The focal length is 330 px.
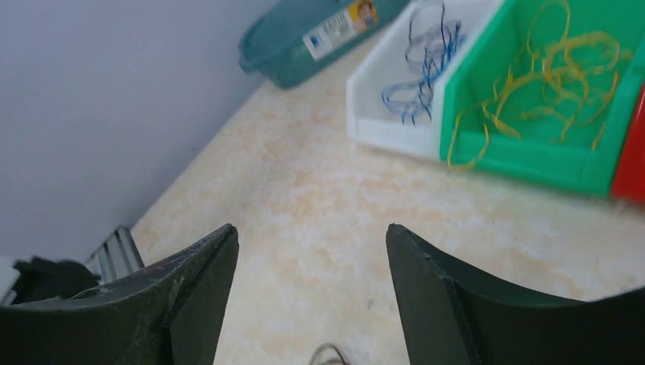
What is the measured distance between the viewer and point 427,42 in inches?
15.28

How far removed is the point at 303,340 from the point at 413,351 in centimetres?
20.3

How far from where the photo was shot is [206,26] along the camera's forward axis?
0.659 meters

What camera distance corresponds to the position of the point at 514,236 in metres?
0.249

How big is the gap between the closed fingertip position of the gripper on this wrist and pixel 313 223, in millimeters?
226

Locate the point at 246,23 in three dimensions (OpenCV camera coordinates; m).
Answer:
(-0.164, -0.348, 0.707)

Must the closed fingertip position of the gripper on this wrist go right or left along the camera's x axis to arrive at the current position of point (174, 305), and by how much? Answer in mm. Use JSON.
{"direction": "left", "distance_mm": 34}

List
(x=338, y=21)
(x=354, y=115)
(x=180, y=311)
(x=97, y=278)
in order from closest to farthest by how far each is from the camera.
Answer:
(x=180, y=311), (x=354, y=115), (x=338, y=21), (x=97, y=278)

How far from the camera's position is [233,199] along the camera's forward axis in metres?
0.496

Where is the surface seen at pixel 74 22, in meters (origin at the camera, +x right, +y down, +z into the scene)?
(-0.409, -0.268, 0.537)

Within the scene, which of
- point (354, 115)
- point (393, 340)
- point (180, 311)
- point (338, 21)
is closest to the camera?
point (180, 311)

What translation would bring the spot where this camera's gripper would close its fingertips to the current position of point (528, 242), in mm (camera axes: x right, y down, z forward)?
(156, 22, 93)

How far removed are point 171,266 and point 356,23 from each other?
1.771 ft

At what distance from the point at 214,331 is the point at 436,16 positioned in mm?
393

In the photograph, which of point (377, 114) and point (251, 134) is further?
point (251, 134)

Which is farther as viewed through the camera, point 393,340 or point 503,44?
point 503,44

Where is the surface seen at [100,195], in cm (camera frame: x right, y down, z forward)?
(-42.7, 2.0, 62.4)

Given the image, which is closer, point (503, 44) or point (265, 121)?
point (503, 44)

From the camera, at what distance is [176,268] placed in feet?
0.298

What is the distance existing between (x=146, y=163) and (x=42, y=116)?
17.6 centimetres

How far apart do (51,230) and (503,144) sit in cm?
73.1

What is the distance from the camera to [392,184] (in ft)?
1.137

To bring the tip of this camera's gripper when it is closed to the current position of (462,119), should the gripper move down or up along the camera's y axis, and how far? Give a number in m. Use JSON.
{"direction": "up", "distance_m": 0.077}

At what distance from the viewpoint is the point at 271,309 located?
0.332m

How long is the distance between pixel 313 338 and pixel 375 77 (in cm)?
27.9

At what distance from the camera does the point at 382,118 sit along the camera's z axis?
1.258 feet

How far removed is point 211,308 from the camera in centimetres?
11.3
